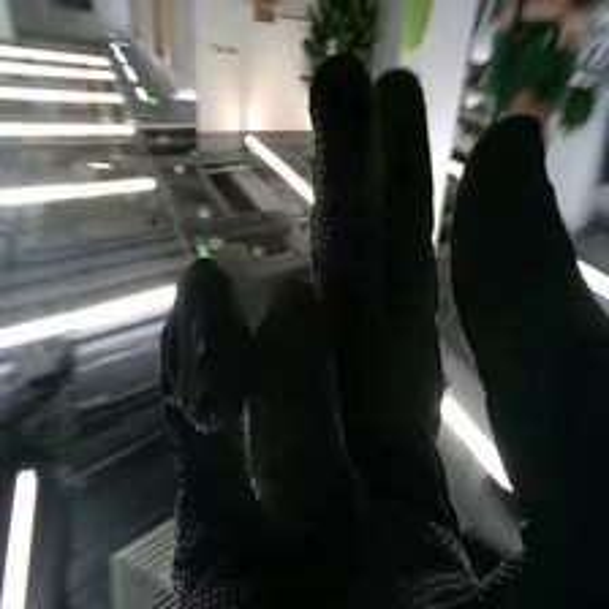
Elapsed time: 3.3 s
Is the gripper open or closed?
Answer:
The gripper looks open, with its thumb held apart from the fingers.
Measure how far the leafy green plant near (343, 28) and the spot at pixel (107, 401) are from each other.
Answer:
2.63 m
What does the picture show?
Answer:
A dark, glove-like robotic hand is held up in front of a blurry indoor space with bright strip lights and green plants in the background.
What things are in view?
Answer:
A black gripper hand, bright white light strips, green plants, and a pale wall.
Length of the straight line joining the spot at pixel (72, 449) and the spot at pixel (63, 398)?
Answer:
0.37 m
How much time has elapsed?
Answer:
3.3 seconds
